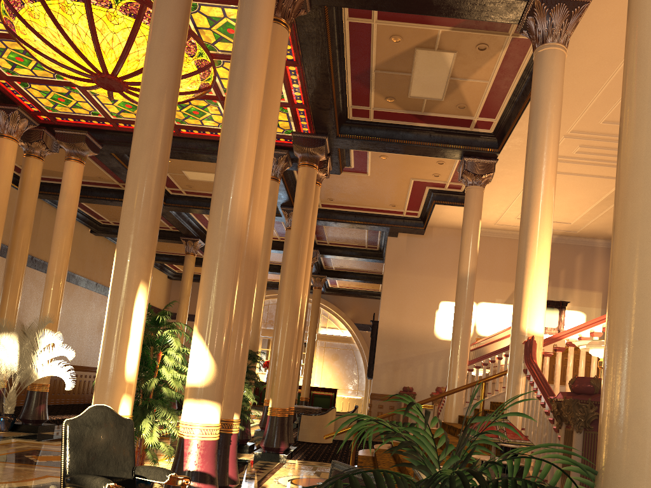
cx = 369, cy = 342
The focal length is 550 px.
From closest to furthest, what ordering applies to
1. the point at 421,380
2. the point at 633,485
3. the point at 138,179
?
the point at 633,485 < the point at 138,179 < the point at 421,380

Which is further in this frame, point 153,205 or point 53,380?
point 53,380

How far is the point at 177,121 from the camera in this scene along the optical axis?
10.7m

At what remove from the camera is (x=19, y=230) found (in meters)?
10.8

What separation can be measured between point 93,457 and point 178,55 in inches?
157

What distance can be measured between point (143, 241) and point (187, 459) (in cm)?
205

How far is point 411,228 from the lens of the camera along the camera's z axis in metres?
15.2

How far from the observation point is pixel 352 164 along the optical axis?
11890 mm

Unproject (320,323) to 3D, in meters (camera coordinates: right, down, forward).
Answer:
(-2.40, -0.91, 27.00)

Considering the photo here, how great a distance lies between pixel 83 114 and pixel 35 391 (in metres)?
5.41

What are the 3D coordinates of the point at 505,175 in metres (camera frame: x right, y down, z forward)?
(2.92, -3.65, 12.08)

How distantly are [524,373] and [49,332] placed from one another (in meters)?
9.18

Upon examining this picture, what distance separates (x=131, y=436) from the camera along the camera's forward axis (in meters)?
3.81

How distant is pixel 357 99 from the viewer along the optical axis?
9286 millimetres

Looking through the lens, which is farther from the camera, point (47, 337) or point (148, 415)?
point (47, 337)

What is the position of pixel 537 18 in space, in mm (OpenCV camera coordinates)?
(1840, -3642, 6204)

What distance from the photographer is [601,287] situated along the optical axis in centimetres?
1580

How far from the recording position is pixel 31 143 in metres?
10.9

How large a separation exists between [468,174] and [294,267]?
3.71 metres

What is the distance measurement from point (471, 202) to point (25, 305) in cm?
1310

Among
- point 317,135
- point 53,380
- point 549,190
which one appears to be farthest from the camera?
point 53,380

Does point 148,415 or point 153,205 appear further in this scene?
point 148,415

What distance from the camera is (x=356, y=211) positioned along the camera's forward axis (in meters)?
15.0
